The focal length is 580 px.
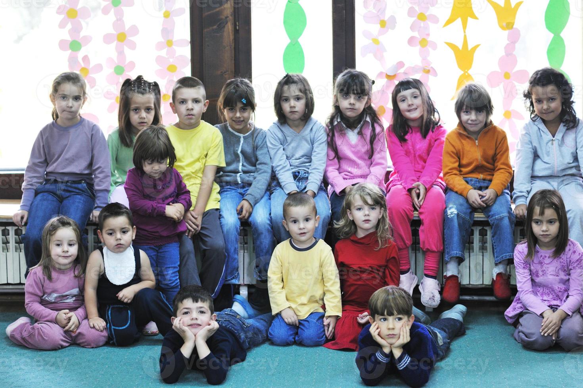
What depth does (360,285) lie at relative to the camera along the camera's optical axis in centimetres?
246

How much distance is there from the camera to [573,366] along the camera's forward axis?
2.11m

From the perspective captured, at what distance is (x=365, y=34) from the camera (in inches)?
131

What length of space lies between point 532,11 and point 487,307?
1648 millimetres

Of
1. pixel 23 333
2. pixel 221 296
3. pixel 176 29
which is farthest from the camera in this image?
pixel 176 29

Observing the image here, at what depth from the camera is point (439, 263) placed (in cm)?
279

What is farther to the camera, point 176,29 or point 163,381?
point 176,29

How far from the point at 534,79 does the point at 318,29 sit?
1.21 metres

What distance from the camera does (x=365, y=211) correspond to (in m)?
2.50

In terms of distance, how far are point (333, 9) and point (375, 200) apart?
1.37 meters

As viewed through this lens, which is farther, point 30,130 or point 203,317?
point 30,130

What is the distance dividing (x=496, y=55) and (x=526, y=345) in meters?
1.68

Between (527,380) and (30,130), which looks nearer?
(527,380)

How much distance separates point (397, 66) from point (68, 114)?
1780 millimetres

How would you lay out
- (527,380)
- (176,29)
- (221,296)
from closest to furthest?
1. (527,380)
2. (221,296)
3. (176,29)

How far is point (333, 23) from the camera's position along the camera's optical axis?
11.0ft

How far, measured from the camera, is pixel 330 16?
335 centimetres

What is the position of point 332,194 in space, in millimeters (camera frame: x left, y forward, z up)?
(-207, 2965, -5)

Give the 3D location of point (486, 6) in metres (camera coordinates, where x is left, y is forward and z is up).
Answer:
(-1.08, 3.25, 1.04)

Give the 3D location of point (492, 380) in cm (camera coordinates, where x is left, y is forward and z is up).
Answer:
(-70, 202, -65)

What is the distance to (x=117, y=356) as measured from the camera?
89.6 inches

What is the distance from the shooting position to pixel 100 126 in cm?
341

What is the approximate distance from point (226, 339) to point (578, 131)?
1.99m
